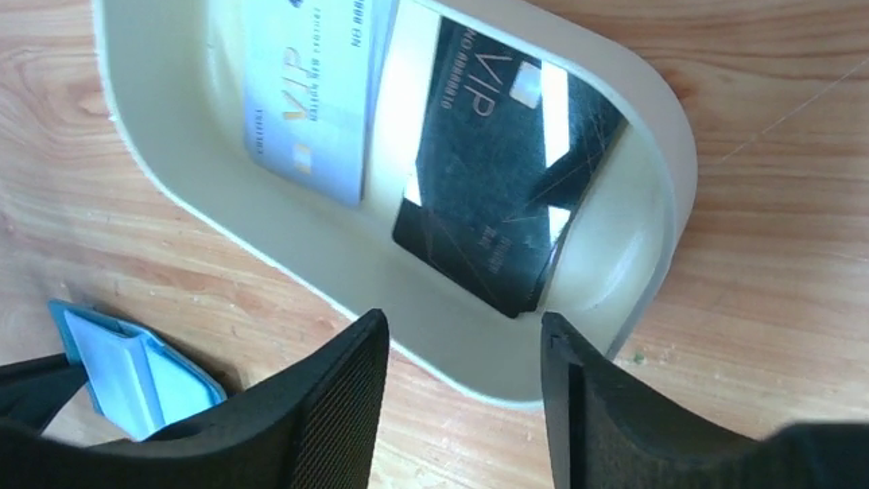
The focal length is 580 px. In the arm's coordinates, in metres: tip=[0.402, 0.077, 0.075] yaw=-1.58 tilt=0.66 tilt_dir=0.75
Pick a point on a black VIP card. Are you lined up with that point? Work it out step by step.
Black VIP card: at (523, 127)
Going straight down, the gripper lands at: (530, 264)
Error right in the picture ≈ -0.003 m
Error up in the picture ≈ 0.044 m
Picture right, in the arm's axes = (cos(yaw), sin(yaw)) = (cos(-1.58), sin(-1.58)) = (-0.009, -1.000)
Picture up, in the arm's axes = (-sin(yaw), cos(yaw)) = (1.000, -0.009)
Move = error right · picture right + error up · picture up = -0.003 · (-0.009, -1.000) + 0.044 · (1.000, -0.009) = (0.044, 0.003) m
Goal = tip + move = (0.402, 0.077) + (0.044, 0.003) = (0.446, 0.080) m
Distance to move = √(0.044² + 0.003²) = 0.044 m
Lined up (within 0.02 m)? 0.044 ≥ 0.02, so no
